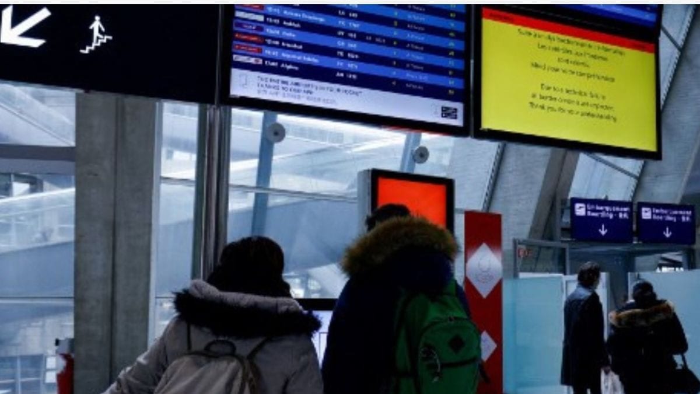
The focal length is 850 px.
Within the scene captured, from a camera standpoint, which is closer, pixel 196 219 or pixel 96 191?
pixel 196 219

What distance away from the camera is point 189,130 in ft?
29.7

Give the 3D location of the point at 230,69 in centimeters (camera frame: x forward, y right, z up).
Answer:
(347, -49, 52)

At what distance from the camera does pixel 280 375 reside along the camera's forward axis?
2.48m

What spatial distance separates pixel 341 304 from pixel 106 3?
58.8 inches

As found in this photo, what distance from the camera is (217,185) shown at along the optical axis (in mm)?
3223

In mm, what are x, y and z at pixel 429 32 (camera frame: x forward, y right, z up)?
(4203, 395, 814)

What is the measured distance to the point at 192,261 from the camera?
3.46 m

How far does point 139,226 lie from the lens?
7.07 m

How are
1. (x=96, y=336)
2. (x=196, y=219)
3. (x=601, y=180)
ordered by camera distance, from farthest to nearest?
(x=601, y=180) > (x=96, y=336) > (x=196, y=219)

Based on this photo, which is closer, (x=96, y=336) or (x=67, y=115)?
(x=96, y=336)

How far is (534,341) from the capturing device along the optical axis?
9.69 metres

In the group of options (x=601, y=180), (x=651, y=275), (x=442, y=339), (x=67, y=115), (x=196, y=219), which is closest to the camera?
(x=442, y=339)

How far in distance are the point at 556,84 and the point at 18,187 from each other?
6465 mm

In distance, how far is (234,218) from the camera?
9.48 meters

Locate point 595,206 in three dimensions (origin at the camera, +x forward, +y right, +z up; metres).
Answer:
(10.91, 3.17, -0.12)

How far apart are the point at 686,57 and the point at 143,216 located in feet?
31.6

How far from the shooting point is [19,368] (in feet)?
28.6

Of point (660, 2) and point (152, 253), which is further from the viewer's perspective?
point (152, 253)

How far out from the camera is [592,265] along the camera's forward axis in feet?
20.9

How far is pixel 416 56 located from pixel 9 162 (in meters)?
4.67

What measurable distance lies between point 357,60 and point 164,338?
187 cm

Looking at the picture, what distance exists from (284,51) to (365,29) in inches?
18.7
